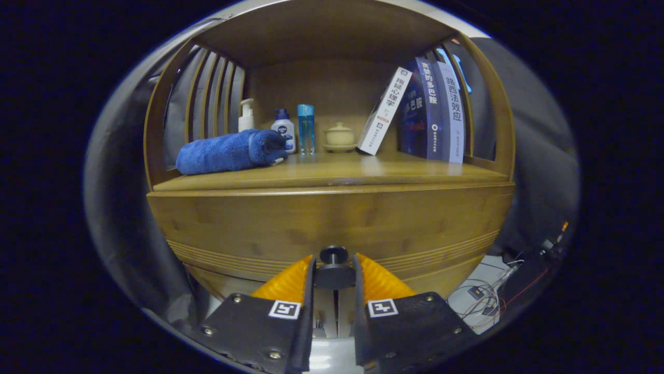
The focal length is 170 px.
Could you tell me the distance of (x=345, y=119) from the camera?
45.6 cm

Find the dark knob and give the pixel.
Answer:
[333,255]

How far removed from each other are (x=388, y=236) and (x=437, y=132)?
0.255 metres

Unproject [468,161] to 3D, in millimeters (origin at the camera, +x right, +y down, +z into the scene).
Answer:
(254, -71, 249)

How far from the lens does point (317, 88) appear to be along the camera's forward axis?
1.366 feet

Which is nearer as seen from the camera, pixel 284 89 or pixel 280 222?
pixel 280 222

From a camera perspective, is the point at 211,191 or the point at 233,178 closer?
the point at 211,191

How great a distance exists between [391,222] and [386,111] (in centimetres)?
26.2

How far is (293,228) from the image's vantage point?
0.486 ft

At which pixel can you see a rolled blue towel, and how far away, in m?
(231,151), 0.192 m

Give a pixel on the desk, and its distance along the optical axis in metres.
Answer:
(332, 174), 0.161 metres

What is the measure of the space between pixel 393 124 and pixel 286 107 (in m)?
0.325

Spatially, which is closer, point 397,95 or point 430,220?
point 430,220

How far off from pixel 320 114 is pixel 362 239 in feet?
1.431

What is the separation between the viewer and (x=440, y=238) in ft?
0.542

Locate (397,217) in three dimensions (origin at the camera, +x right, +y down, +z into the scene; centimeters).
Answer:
(5.8, 2.5, 15.1)

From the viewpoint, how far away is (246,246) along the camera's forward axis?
0.503 ft

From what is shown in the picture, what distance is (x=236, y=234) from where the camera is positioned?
14.8 centimetres

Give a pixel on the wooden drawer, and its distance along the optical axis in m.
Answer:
[332,223], 0.148 m

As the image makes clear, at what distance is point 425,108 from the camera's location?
257 millimetres

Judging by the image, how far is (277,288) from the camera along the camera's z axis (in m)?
0.088
